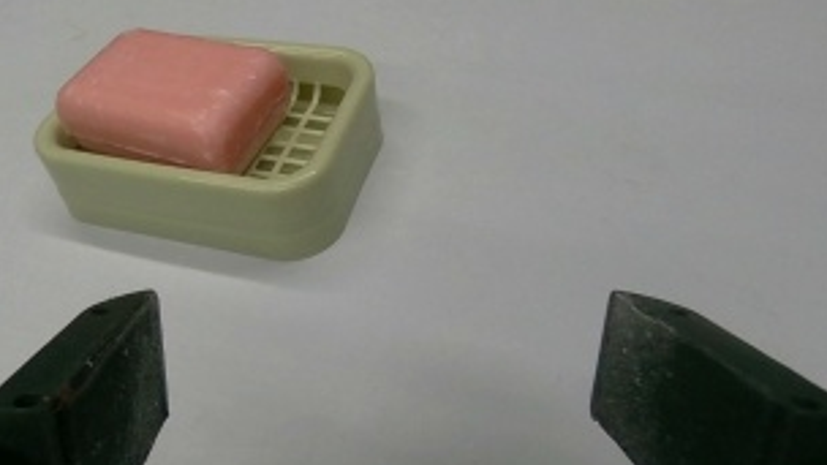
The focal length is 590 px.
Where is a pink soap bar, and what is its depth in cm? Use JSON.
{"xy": [172, 99], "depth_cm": 20.6}
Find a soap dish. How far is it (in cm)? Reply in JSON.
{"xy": [270, 213], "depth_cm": 19.9}
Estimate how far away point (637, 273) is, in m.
0.194
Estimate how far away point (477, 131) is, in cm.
24.4
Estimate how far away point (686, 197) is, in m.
0.210
